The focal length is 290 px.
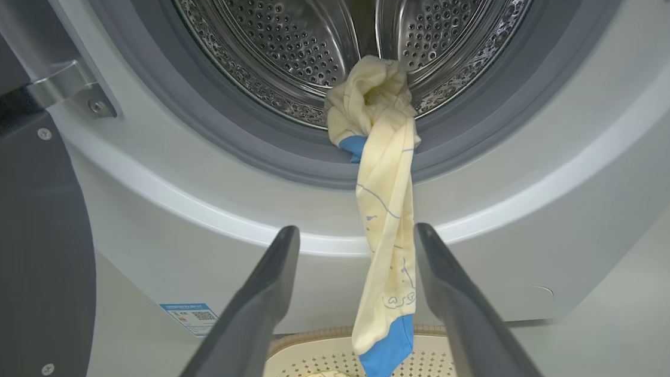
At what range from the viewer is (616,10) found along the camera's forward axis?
0.536ft

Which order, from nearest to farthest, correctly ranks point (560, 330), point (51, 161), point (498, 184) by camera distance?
point (51, 161) → point (498, 184) → point (560, 330)

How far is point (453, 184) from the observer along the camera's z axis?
253 mm

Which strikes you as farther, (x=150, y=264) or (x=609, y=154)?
(x=150, y=264)

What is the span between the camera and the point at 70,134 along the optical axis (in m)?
0.221

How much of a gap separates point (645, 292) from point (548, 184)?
21.31 inches

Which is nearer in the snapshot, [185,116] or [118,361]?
[185,116]

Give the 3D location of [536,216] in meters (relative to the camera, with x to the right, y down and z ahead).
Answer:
(0.182, 0.025, 0.249)

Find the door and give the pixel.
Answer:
[23,241]

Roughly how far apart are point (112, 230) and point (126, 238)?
0.014m

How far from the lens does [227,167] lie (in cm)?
25.1

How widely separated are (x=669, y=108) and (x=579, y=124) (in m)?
0.056

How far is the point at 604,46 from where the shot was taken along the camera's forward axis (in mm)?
177

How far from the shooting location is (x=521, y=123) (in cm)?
21.4

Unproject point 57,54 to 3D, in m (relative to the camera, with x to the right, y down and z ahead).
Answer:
(-0.179, -0.087, 0.191)

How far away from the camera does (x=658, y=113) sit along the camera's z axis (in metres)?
0.187

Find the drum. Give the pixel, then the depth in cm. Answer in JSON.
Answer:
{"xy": [304, 37], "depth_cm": 50.6}

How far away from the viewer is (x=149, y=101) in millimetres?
216

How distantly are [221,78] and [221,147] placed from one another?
0.071 metres
